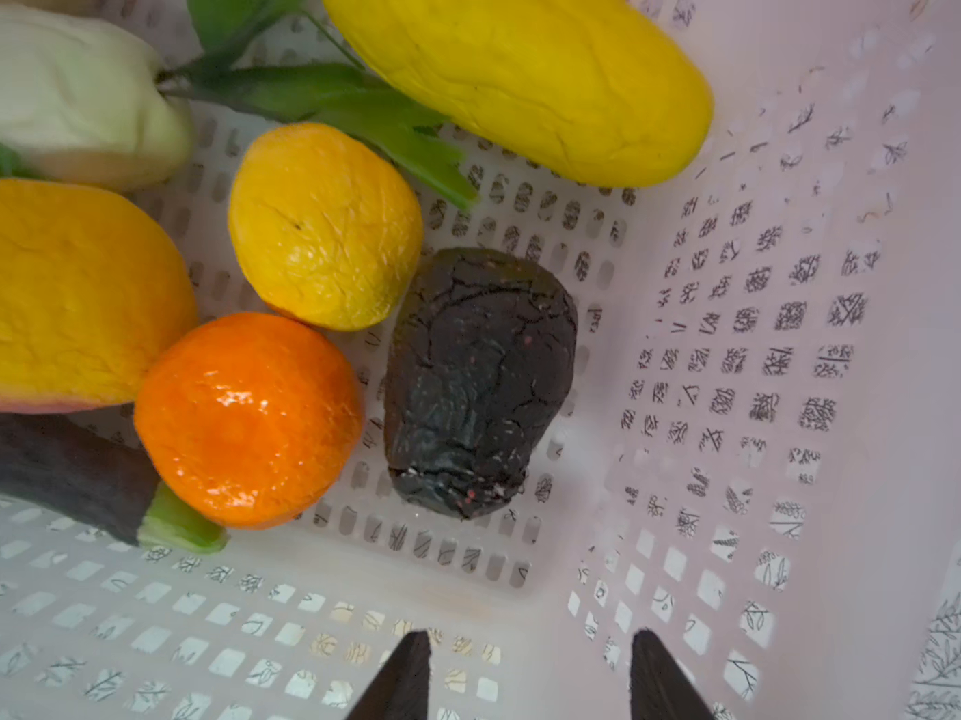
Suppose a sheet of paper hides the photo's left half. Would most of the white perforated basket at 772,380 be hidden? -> no
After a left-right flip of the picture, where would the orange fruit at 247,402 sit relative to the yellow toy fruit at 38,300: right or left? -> left
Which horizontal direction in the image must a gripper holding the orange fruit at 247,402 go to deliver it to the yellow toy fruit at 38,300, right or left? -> left
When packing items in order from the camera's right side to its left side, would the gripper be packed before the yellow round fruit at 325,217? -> yes
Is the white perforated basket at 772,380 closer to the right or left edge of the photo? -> right
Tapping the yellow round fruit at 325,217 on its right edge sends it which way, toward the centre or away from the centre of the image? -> away from the centre
